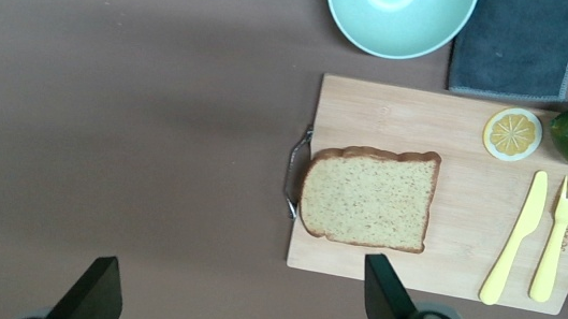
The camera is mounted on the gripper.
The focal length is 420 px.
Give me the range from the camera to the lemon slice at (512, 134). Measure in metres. around 0.433 metres
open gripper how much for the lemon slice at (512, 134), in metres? around 0.059 metres
